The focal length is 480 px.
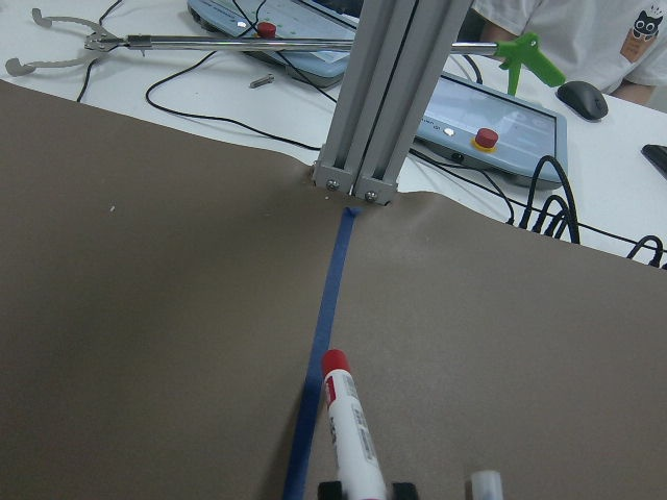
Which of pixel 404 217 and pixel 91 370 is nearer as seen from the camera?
pixel 91 370

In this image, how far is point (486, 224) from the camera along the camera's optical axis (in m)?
0.422

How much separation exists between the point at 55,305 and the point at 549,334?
326 mm

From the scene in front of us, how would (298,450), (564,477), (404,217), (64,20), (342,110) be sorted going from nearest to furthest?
(298,450) → (564,477) → (342,110) → (404,217) → (64,20)

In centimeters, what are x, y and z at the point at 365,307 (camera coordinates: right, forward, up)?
(2.2, 32.9, -3.8)

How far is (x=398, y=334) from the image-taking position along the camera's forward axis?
0.320 meters

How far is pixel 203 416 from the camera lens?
0.831 feet

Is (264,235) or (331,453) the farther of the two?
(264,235)

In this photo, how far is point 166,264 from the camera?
314 mm

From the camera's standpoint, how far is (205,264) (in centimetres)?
32.2

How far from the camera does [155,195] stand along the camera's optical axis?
0.355 meters

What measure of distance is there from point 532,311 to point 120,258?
29.3 centimetres

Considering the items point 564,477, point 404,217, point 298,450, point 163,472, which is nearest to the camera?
point 163,472

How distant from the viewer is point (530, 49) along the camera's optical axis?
0.800 metres

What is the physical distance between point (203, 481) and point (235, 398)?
0.045 m

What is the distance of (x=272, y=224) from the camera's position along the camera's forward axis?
36.2 cm

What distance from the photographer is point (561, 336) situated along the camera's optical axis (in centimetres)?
35.3

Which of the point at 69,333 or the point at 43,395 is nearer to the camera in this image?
the point at 43,395

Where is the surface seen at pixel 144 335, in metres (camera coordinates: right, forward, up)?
(-0.108, 0.276, -0.048)

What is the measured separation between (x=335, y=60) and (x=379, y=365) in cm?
57.5

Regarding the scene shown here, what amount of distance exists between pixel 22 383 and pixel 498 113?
722 mm

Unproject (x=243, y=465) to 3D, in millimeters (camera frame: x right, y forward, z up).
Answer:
(-45, 241, -106)

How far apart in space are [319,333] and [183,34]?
0.647 meters
